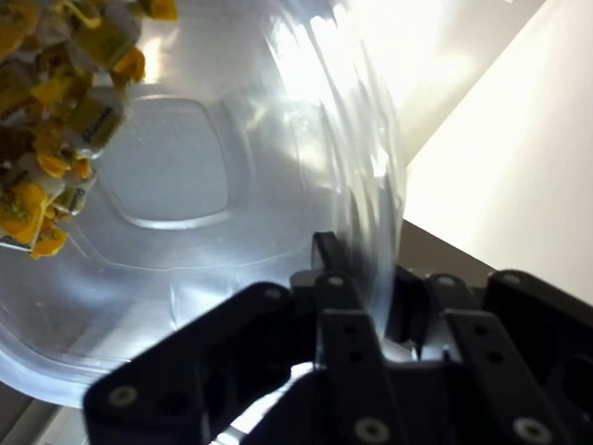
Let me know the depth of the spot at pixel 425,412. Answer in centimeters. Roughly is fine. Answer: about 9 centimeters
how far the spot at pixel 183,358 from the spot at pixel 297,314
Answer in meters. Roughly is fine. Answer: about 0.04 meters
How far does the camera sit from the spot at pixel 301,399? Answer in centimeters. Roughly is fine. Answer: about 9 centimeters
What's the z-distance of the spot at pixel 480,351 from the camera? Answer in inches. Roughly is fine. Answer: about 4 inches
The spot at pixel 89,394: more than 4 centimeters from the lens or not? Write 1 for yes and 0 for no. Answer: 1
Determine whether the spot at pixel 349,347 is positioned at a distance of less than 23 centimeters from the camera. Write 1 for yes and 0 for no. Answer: 1
